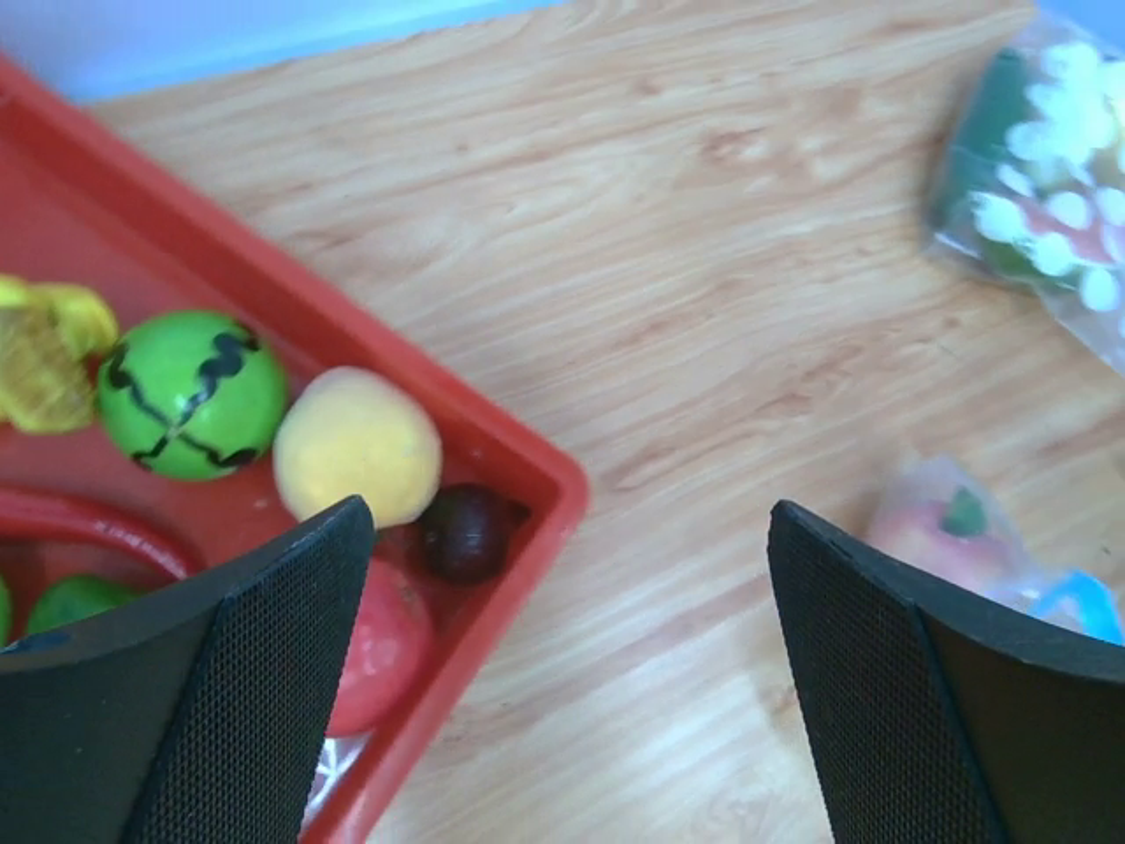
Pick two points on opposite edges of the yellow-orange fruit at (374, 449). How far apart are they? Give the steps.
True size ≈ 7.7 cm
Endpoints: (276, 436), (441, 458)
Size in the image = √((441 − 276)² + (458 − 436)²) = 166 px
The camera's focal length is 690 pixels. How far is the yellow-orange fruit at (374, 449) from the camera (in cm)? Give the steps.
Depth = focal length × true size / size in the image = 690 × 7.7 / 166 = 32.0 cm
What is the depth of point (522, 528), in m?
0.354
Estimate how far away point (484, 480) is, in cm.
37.8
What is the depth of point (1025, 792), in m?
0.066
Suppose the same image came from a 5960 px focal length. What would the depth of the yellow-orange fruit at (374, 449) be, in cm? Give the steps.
Depth = focal length × true size / size in the image = 5960 × 7.7 / 166 = 276.5 cm
